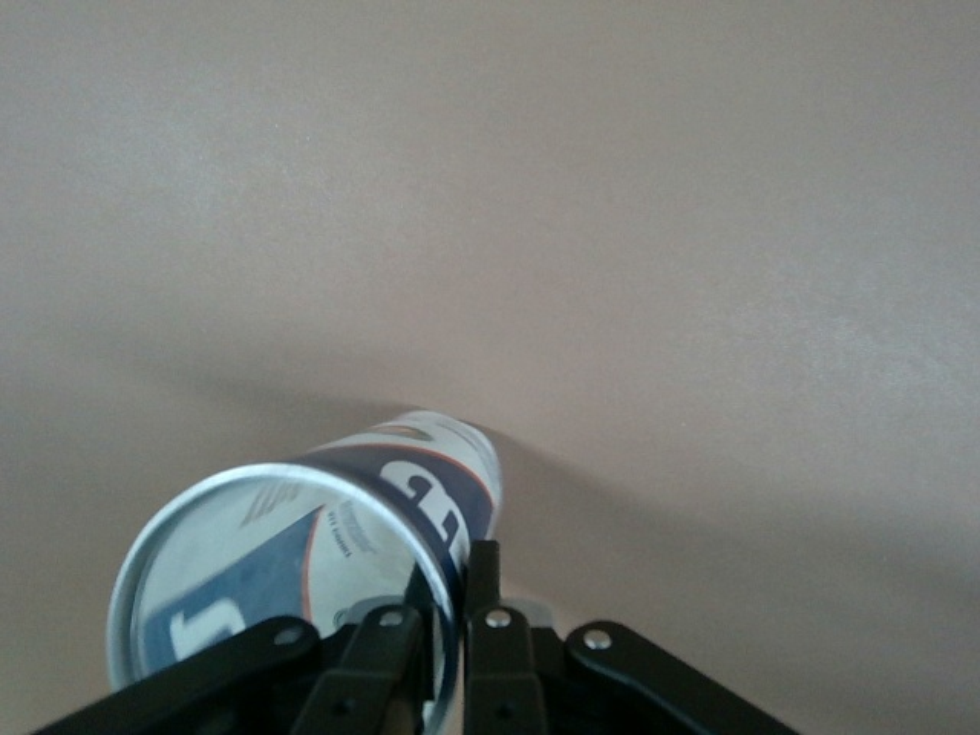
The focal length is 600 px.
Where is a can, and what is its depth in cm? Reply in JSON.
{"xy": [328, 535], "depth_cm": 20.2}
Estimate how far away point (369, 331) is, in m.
0.337
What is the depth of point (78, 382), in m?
0.358
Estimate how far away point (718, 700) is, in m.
0.096
